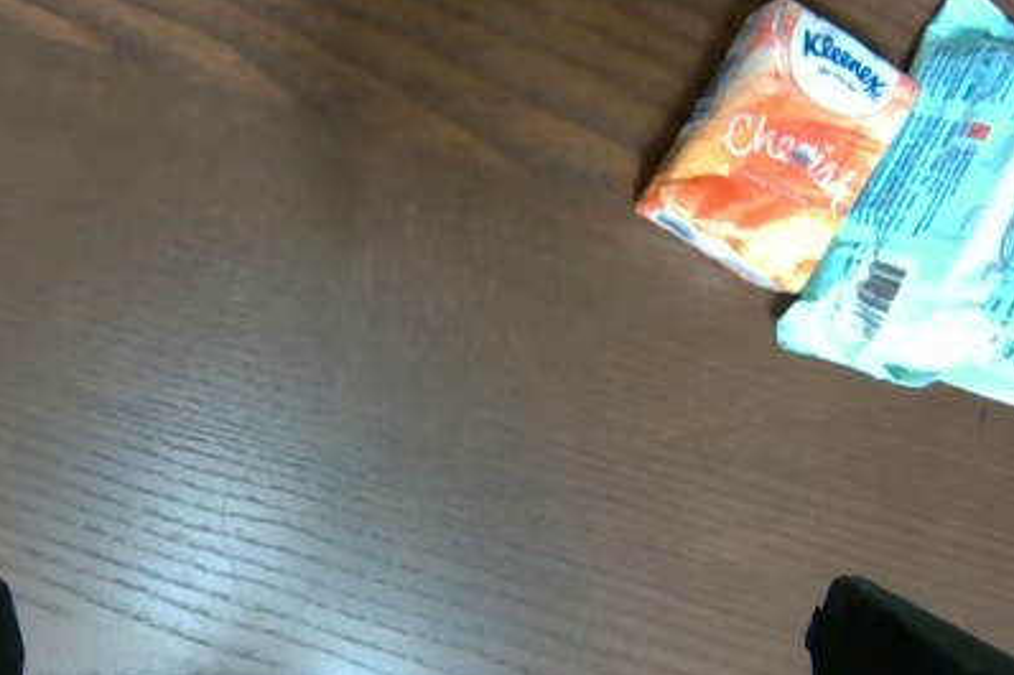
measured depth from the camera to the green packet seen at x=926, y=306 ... 24.8 cm
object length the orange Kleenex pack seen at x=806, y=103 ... 7.4 cm
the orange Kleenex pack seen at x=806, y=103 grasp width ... 5.3 cm
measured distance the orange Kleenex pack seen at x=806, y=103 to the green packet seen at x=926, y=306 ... 7.2 cm
